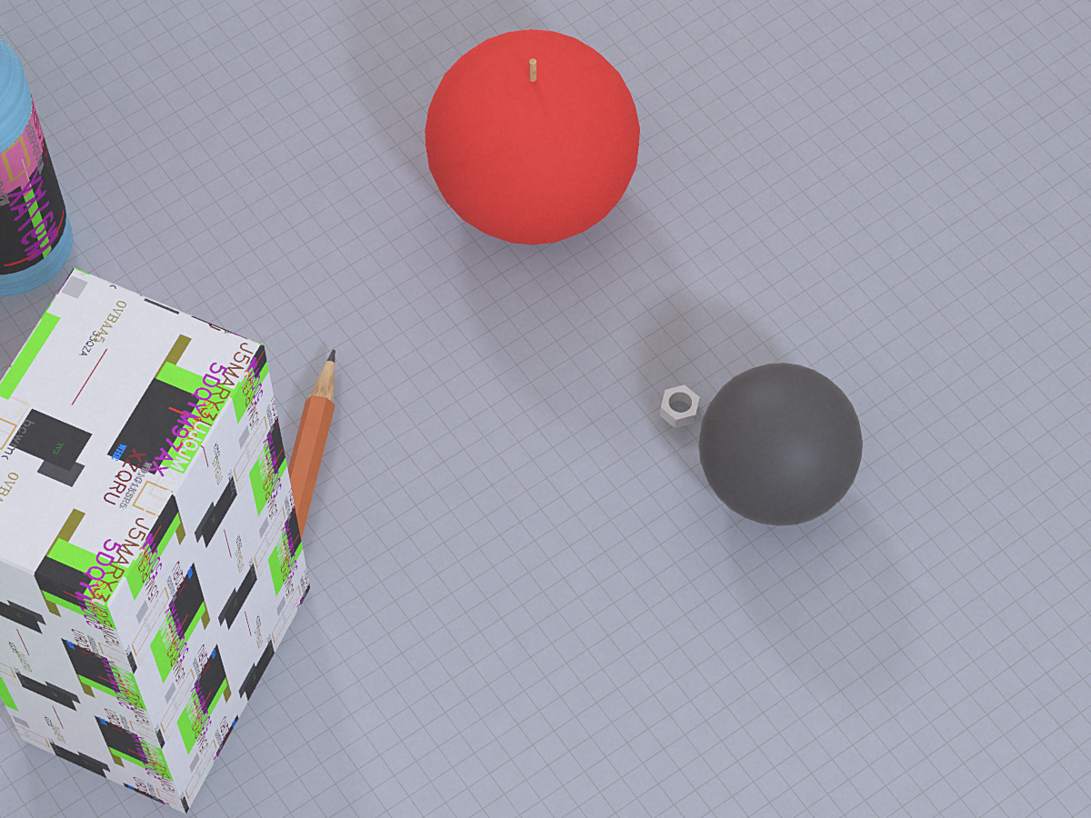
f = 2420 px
How much is the distance from the nut at [682, 396] to the ball at [780, 444]? [m]
0.074
What's the distance from my viewpoint to the surface at [7, 361]? [m]
0.889
Pick the nearer of the surface at [537, 181] and the box at [140, 537].
box at [140, 537]
i need the depth for the ball at [780, 444]
[m]
0.814
